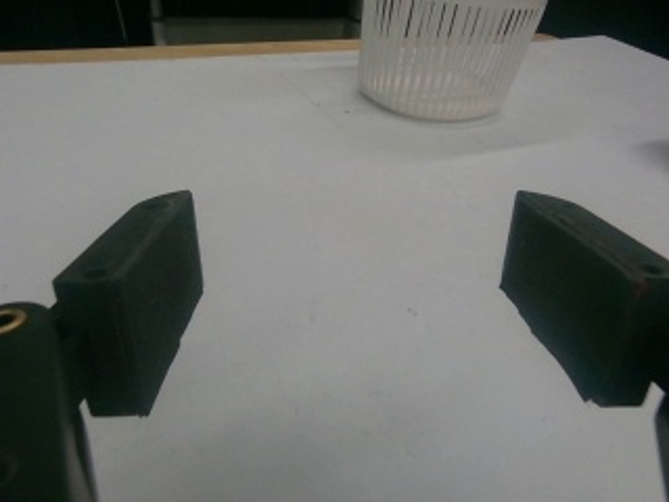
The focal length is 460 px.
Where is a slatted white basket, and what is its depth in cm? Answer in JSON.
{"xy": [442, 47], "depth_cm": 30.7}
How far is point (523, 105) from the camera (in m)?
0.407
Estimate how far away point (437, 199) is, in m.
0.264
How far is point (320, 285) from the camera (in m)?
0.198
